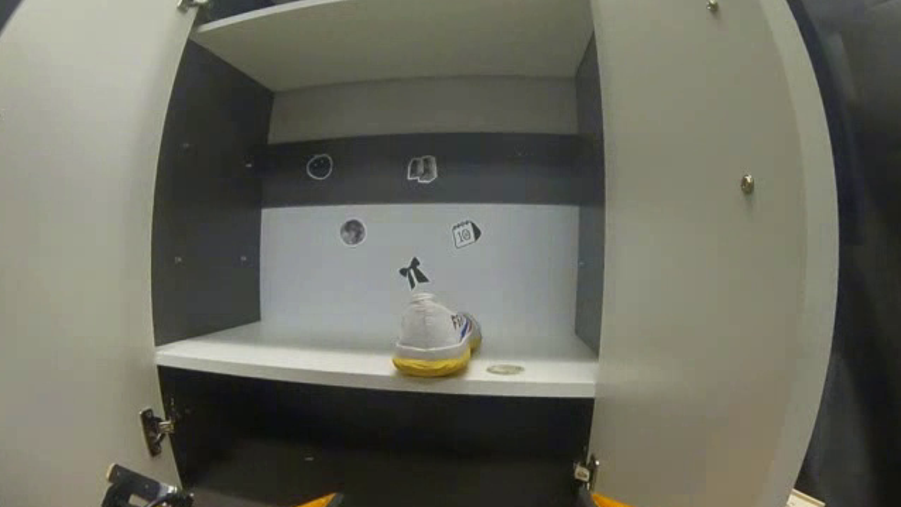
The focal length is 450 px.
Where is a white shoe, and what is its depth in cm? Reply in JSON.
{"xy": [441, 335], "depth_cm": 38.7}
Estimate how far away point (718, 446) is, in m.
0.163
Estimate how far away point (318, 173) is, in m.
0.643
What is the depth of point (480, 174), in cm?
62.8
